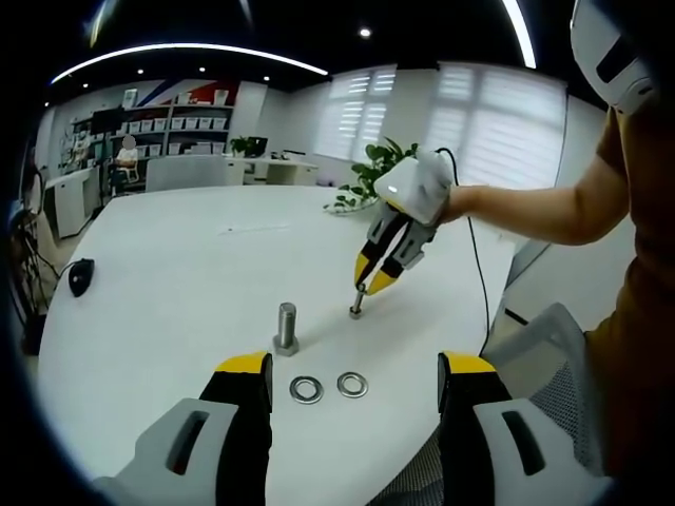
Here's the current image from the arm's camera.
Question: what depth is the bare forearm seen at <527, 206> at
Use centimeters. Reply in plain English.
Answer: The distance from the camera to the bare forearm seen at <527, 206> is 23cm.

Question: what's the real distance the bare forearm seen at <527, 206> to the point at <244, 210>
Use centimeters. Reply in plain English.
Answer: The bare forearm seen at <527, 206> and the point at <244, 210> sit about 76cm from each other.

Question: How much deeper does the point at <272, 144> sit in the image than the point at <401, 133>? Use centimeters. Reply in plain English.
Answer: The point at <272, 144> is more remote from the camera than the point at <401, 133> by 188cm.

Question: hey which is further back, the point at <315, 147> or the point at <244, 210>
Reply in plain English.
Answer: Checking the point at <315, 147> against the point at <244, 210>, the farther from the camera turns out to be the point at <315, 147>.

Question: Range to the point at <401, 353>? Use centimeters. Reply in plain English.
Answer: From the viewpoint of this photo, the point at <401, 353> is 29cm away.

